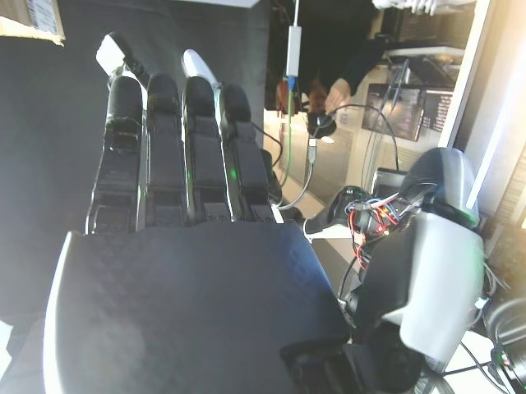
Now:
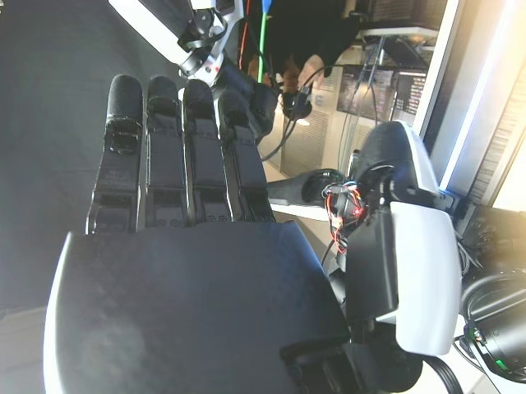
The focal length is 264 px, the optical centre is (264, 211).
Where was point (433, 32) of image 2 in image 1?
[460, 51]
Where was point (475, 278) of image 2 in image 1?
[503, 300]
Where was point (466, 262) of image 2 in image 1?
[492, 282]
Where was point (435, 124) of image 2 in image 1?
[460, 143]
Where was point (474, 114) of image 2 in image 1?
[501, 133]
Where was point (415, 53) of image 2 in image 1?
[442, 72]
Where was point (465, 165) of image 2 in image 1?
[492, 184]
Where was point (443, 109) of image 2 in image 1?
[468, 128]
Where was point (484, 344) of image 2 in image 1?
[512, 368]
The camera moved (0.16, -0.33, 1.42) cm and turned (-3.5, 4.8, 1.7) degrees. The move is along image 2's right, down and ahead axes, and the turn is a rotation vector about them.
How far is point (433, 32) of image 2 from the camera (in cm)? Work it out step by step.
Same point in image 1: (460, 51)
Lens distortion: too large to triangulate
Estimated depth ≈ 120.5 cm
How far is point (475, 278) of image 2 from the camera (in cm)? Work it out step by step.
Same point in image 1: (503, 300)
Lens distortion: too large to triangulate
Estimated depth ≈ 30.1 cm
